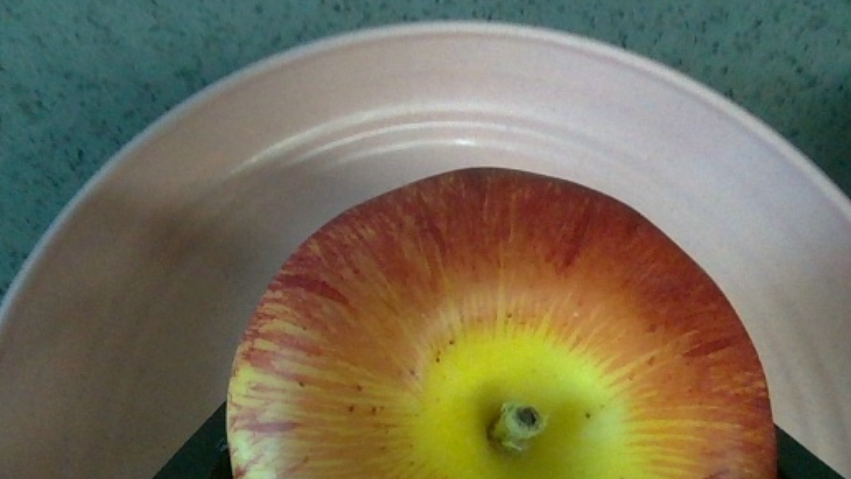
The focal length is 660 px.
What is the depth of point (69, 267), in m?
0.139
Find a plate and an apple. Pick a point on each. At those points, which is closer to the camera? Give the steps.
Plate: at (104, 362), depth ≈ 14.2 cm
Apple: at (502, 433), depth ≈ 7.2 cm
Depths: 7.2 < 14.2
Answer: apple
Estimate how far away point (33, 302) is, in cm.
13.3
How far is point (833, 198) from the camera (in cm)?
14.9
